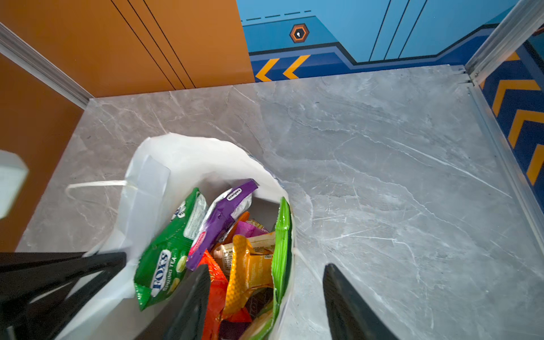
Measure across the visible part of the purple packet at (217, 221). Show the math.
Actual size ≈ 3.8 cm
Edges: (207, 212), (227, 230)
Size in pixels = √((227 − 207)² + (230 − 212)²) = 27 px
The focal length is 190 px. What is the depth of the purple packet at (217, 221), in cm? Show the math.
Distance from the camera = focal length × actual size / size in pixels = 190 × 3.8 / 27 = 26.7 cm
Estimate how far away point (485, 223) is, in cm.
34.8
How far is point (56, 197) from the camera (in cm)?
52.4
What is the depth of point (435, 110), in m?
0.450
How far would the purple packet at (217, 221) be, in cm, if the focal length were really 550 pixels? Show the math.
Distance from the camera = focal length × actual size / size in pixels = 550 × 3.8 / 27 = 77.4 cm
